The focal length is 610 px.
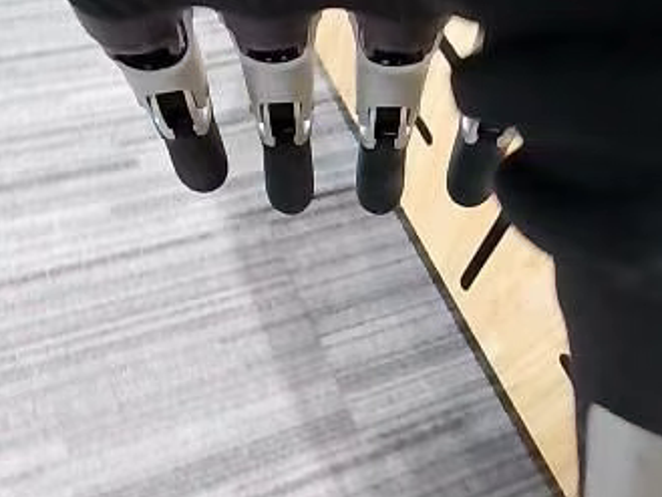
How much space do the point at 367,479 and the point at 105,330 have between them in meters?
0.288

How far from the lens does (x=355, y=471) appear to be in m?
0.535

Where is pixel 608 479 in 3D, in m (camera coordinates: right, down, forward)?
(0.033, 0.028, 0.068)

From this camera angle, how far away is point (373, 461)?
543 millimetres

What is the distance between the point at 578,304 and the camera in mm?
65

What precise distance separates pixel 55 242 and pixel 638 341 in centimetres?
65.9

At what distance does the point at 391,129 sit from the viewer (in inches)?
6.52

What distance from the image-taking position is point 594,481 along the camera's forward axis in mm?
71

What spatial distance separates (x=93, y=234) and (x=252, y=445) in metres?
0.281

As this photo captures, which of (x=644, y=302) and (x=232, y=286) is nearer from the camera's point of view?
(x=644, y=302)

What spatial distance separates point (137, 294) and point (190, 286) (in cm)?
5.1

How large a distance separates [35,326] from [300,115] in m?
0.516

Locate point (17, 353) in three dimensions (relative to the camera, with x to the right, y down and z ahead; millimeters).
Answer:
(-290, 98, 567)

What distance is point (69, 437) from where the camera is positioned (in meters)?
0.527

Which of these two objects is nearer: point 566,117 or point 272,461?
point 566,117

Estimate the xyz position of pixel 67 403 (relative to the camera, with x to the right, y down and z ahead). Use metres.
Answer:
(-0.238, 0.141, 0.544)

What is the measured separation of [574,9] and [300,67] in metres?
0.097

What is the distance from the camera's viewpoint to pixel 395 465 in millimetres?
542

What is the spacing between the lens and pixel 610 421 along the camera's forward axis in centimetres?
6.5

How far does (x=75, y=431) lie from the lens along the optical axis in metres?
0.531

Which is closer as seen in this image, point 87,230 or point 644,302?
point 644,302
